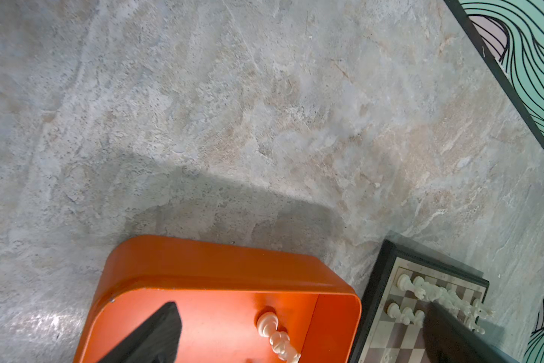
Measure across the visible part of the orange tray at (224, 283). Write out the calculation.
True size ~ 18.6 cm
Opposite edges: (90, 308), (358, 321)
Size in pixels = sqrt((358 - 90)**2 + (321 - 308)**2) = 268 px
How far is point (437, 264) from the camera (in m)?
0.35
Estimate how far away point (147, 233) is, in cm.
17.7
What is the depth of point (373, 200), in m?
0.28
